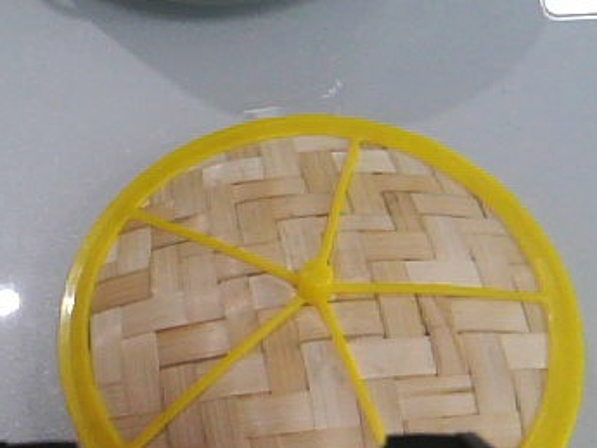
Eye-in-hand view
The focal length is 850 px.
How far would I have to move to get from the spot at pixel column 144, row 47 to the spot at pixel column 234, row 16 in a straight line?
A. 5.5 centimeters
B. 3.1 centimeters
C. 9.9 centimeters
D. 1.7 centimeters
A
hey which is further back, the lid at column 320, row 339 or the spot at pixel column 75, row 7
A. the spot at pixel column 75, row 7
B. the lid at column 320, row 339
A
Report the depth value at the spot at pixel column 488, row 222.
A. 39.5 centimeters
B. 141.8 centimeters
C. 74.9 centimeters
A
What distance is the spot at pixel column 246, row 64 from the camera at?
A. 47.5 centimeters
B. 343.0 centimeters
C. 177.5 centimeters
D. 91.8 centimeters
A
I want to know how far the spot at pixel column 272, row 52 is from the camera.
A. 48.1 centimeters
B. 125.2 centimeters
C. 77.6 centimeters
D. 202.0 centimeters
A
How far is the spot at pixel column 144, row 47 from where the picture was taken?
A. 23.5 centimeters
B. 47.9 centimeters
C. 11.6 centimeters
B
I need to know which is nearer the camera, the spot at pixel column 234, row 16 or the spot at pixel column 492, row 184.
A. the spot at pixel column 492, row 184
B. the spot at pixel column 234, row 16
A
